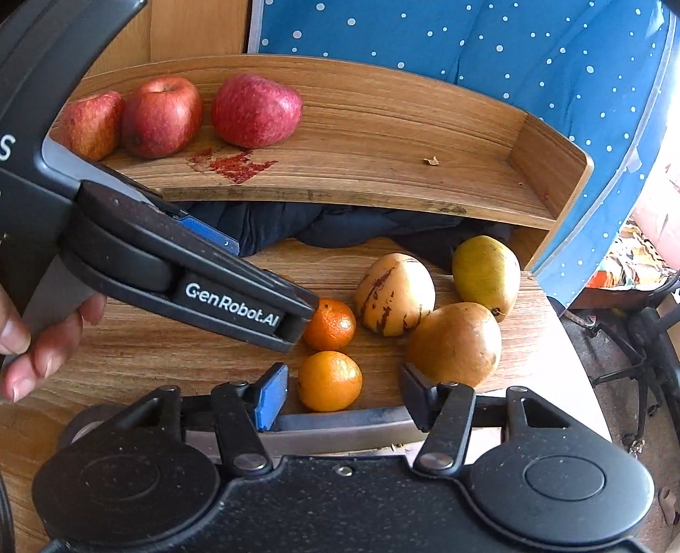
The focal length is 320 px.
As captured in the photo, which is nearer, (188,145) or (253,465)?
(253,465)

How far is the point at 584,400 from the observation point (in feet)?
0.648

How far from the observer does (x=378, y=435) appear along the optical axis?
158 mm

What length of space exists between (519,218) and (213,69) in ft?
0.951

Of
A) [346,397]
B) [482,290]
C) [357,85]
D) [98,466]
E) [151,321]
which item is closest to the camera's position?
[98,466]

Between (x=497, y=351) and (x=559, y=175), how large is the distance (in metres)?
0.192

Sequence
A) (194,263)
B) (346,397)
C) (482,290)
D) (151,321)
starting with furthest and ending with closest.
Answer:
1. (482,290)
2. (151,321)
3. (346,397)
4. (194,263)

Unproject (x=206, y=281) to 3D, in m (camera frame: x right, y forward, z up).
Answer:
(-0.036, 0.077, 0.003)

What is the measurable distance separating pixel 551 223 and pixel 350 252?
0.627ft

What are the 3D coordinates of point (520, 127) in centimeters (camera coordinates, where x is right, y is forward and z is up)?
(19.1, 27.1, 17.9)

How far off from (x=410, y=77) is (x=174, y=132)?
202 mm

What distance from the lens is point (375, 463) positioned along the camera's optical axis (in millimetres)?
57

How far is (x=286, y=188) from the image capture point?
0.645 feet

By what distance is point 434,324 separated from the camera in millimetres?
178

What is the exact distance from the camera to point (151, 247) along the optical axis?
6.3 centimetres

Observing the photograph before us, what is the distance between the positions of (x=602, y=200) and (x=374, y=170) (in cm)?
30.9

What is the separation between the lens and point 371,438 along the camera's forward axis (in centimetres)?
15.8

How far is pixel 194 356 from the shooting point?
17.9cm

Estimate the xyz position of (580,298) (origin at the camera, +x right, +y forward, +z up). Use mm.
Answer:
(1002, 1075, -23)

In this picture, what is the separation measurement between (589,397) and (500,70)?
0.322m

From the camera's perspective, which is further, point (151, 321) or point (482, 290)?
point (482, 290)

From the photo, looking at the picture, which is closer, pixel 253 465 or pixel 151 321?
pixel 253 465

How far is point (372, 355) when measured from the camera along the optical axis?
0.203 m
